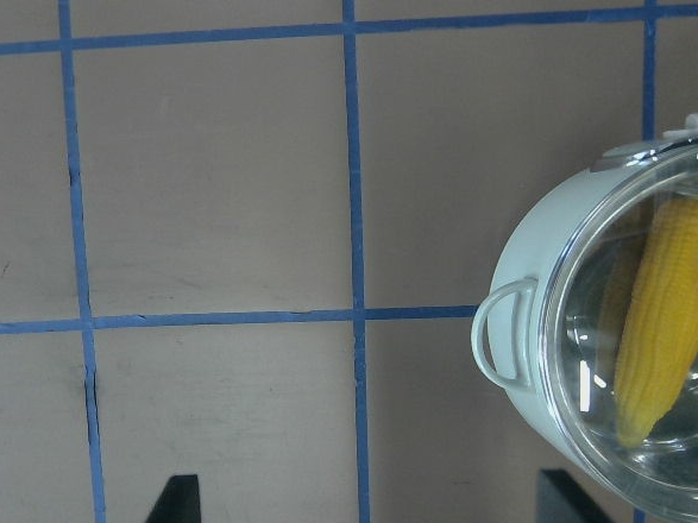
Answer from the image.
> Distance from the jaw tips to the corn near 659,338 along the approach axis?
8.5in.
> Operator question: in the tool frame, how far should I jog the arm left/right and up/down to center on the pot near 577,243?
5.5in right / 2.6in up.
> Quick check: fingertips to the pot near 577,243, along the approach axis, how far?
6.7in.
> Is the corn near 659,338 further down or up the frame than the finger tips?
Up.
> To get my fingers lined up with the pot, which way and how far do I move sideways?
5.5in right.
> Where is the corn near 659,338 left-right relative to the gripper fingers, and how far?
8.7in right.
